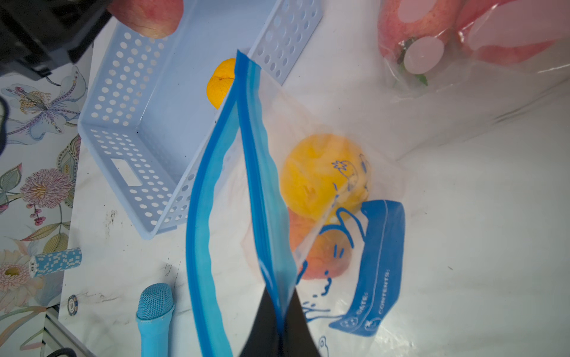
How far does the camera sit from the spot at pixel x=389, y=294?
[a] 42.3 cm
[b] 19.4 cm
b
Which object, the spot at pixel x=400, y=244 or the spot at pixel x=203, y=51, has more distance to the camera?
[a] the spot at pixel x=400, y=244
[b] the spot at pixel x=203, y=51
b
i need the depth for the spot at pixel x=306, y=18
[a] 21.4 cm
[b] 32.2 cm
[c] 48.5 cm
a
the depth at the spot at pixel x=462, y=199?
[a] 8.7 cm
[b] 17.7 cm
b
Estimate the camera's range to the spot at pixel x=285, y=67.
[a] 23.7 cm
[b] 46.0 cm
a
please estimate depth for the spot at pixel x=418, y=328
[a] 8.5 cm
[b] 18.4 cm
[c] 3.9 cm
b
